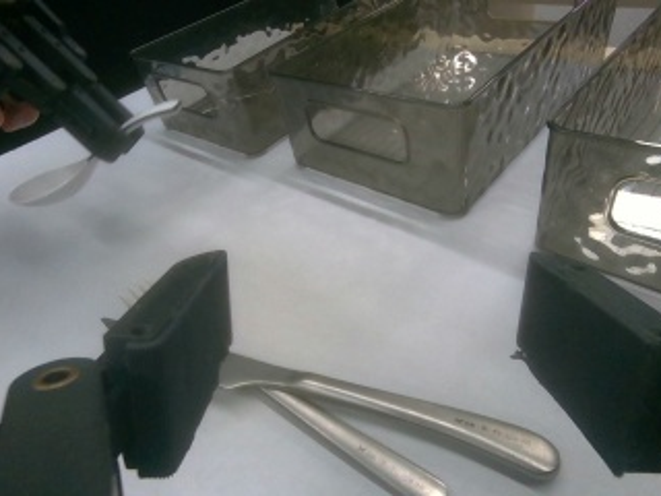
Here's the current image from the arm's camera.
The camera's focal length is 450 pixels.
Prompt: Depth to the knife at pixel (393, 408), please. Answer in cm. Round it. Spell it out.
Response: Nineteen centimetres.

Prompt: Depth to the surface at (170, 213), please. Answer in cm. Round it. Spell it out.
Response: Thirty-five centimetres.

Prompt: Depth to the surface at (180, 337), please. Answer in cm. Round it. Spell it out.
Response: Seven centimetres.

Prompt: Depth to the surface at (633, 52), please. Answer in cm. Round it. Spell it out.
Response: Twenty-six centimetres.

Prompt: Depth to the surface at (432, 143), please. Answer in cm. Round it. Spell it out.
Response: Twenty-five centimetres.

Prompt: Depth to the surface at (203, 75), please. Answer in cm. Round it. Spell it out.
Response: Thirty-five centimetres.

